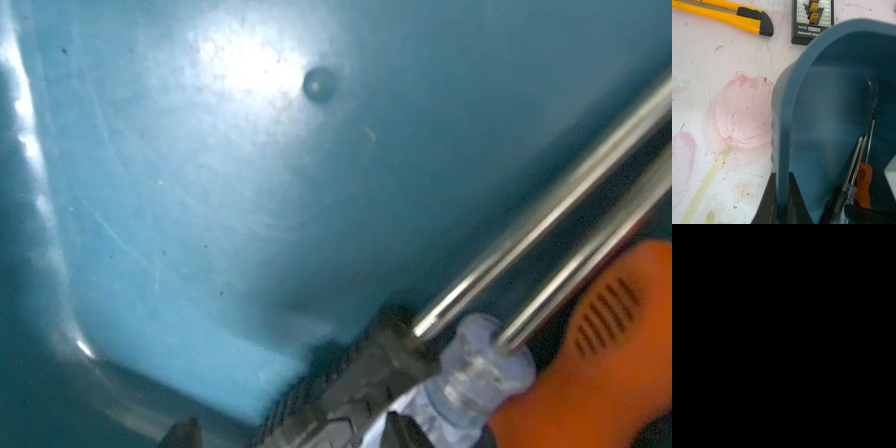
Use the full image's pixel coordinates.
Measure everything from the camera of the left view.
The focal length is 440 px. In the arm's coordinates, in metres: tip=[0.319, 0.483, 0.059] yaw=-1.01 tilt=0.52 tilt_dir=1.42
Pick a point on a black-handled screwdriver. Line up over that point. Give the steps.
Black-handled screwdriver: pixel (318, 420)
Spot straight below the gripper: (311, 410)
Error right in the image ~ 0.001 m
Error up in the image ~ -0.002 m
Image right, in the arm's axes = (cos(yaw), sin(yaw)) = (cos(-1.01), sin(-1.01)) = (0.532, -0.847)
Image up, in the arm's axes = (-sin(yaw), cos(yaw)) = (0.847, 0.532)
Move = error right * image right + error up * image up = 0.001 * (0.532, -0.847) + (-0.002) * (0.847, 0.532) = (-0.001, -0.002) m
Goal = tip + move = (0.319, 0.483) + (-0.001, -0.002) = (0.318, 0.481) m
Length of the move = sqrt((-0.001)**2 + (-0.002)**2) = 0.002 m
Lined up before moving (within 0.02 m)? 0.002 < 0.02, so yes
